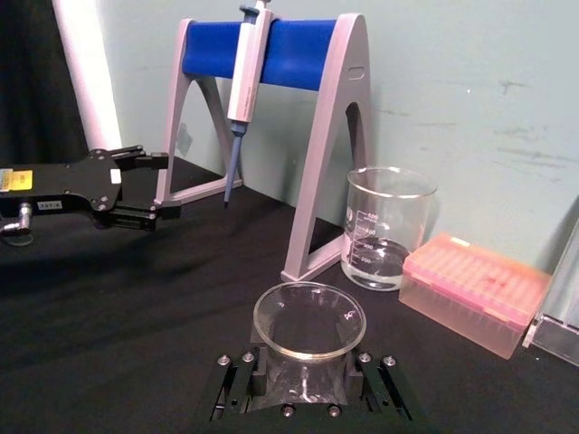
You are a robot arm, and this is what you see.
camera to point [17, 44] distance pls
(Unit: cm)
80.3 cm
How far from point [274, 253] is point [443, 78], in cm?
27.8 cm
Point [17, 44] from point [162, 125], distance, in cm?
36.7 cm
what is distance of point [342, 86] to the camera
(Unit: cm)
33.8 cm
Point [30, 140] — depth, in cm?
89.0 cm
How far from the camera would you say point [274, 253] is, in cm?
45.8 cm
